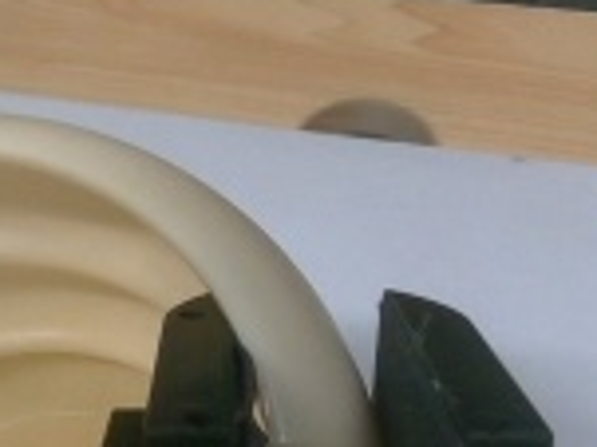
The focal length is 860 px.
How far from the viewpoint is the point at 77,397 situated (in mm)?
160

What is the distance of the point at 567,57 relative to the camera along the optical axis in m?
0.335

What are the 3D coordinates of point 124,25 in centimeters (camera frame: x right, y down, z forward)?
(-7.1, -7.9, 35.1)

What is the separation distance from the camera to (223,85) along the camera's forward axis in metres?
0.329

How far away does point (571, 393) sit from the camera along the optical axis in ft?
0.744

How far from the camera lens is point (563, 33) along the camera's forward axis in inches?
13.50

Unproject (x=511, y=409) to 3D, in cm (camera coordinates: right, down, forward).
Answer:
(1.8, 1.6, 7.5)

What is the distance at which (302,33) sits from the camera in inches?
13.61

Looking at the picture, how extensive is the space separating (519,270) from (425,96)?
9.4 centimetres

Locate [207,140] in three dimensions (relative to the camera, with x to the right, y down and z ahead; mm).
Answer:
(-30, -27, 285)

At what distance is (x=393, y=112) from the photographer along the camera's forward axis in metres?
0.318

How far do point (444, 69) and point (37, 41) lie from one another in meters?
0.160

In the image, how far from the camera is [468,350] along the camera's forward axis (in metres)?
0.086

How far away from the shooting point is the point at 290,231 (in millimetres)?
261

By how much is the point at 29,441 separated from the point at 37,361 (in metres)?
0.017

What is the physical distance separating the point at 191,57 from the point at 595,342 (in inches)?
7.31
